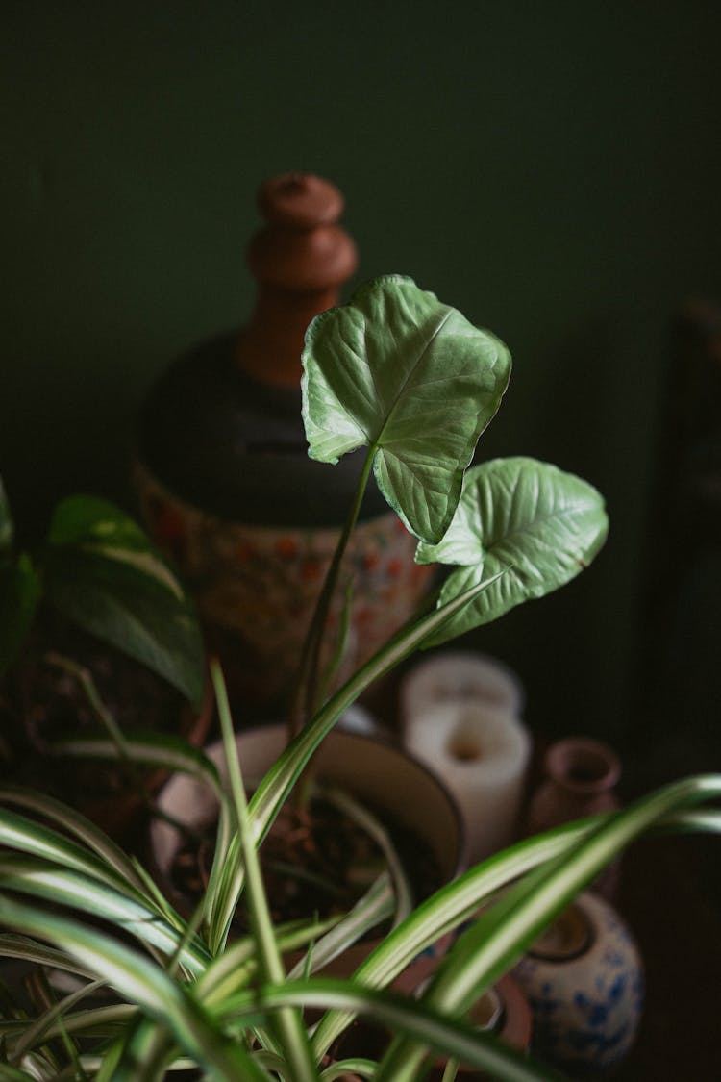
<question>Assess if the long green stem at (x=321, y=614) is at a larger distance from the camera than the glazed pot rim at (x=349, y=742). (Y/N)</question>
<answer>N</answer>
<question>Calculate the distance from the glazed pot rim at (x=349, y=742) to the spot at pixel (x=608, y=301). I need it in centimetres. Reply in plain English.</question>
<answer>A string stretched from the glazed pot rim at (x=349, y=742) to the spot at pixel (x=608, y=301) would measure 38 cm.</answer>
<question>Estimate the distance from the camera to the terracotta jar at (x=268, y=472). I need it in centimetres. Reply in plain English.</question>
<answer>From where the picture was taken, the terracotta jar at (x=268, y=472) is about 71 cm away.</answer>
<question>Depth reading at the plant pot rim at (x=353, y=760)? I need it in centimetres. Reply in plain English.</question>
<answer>Judging by eye, the plant pot rim at (x=353, y=760) is 70 cm from the camera.</answer>
